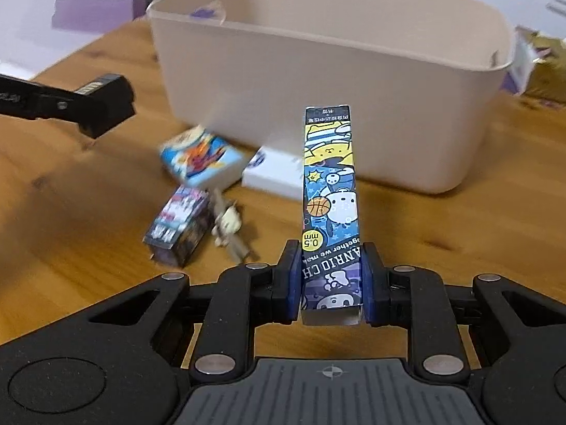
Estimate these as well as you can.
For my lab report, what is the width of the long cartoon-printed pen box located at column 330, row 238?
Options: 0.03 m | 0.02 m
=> 0.02 m
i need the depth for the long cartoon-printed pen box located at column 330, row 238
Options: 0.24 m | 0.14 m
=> 0.14 m
